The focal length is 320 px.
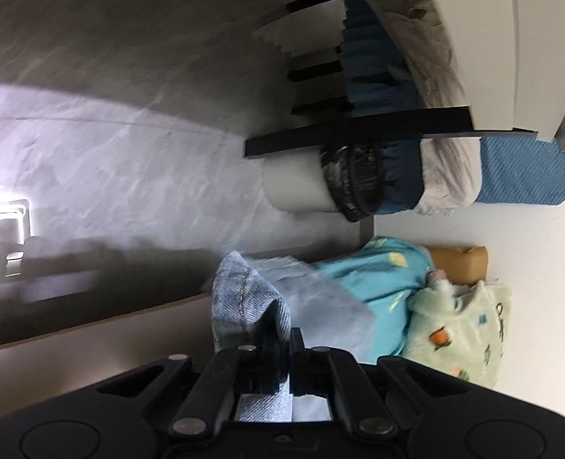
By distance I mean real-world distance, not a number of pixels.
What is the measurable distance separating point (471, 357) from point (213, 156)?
0.783 m

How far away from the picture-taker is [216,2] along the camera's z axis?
0.665 metres

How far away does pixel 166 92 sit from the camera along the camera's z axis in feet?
1.928

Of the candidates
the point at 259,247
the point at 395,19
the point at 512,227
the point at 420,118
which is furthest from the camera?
the point at 512,227

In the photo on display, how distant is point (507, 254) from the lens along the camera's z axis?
0.941 meters

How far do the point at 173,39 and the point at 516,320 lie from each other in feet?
4.558

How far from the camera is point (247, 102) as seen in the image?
0.780 meters

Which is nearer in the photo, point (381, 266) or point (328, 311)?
point (328, 311)

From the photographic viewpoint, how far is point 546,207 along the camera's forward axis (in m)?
0.842

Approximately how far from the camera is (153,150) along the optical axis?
22.59 inches

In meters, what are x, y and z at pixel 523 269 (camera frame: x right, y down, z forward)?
(0.880, 0.123, 0.902)

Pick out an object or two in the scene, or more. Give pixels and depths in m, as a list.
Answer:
- white bin (301, 188): 0.763 m

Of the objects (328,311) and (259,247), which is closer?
(328,311)

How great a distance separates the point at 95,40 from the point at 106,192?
304 millimetres

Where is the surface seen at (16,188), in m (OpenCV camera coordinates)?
(-0.414, -0.075, 0.361)

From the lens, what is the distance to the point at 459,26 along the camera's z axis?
20.3 centimetres

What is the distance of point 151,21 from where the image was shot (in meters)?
0.532

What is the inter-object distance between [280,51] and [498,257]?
1033 millimetres
